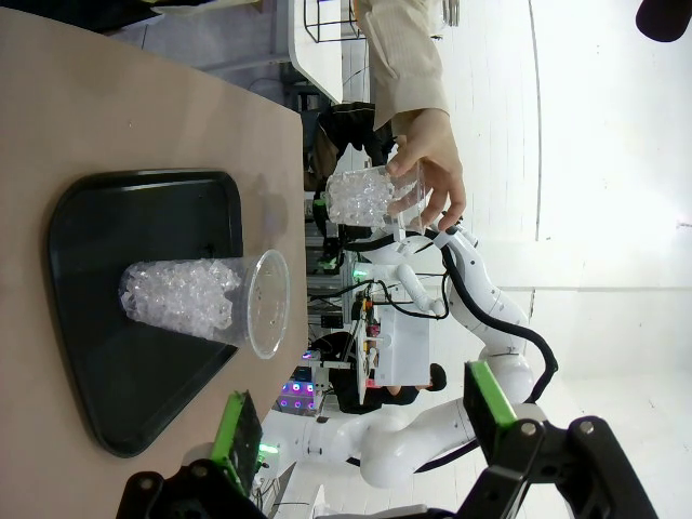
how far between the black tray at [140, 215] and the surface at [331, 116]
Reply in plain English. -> Approximately 2.37 metres.
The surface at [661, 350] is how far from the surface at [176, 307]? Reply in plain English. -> roughly 5.66 metres
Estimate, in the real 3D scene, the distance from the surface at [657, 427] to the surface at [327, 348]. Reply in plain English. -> I get 3.63 metres.
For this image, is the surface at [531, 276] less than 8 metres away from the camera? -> Yep.
